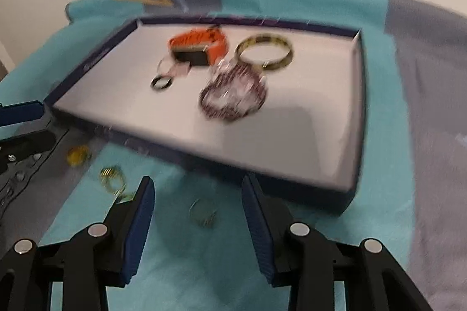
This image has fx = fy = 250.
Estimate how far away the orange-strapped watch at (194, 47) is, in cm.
26.8
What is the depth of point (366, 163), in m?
0.149
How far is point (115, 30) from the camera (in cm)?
40.7
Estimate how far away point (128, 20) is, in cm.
42.5
